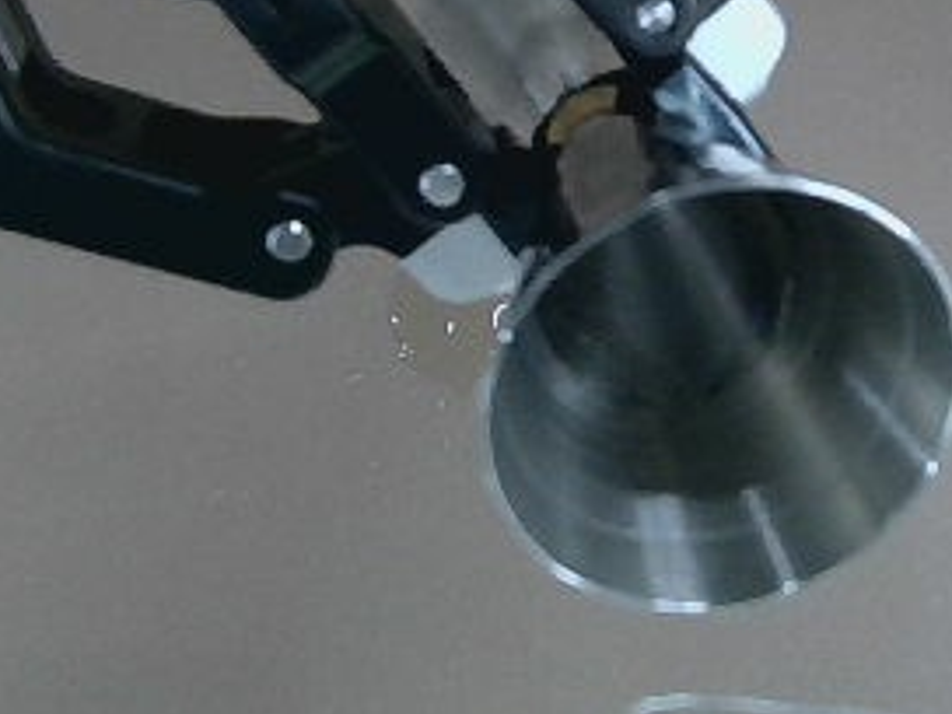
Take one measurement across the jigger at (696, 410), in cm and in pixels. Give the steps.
Physical size ≈ 4.8 cm
Endpoints: (520, 521), (935, 261)
Size in pixels = √((935 − 520)² + (521 − 261)²) = 490 px
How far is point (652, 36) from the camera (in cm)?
19.2
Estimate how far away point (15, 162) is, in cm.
18.2
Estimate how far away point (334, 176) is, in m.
0.194
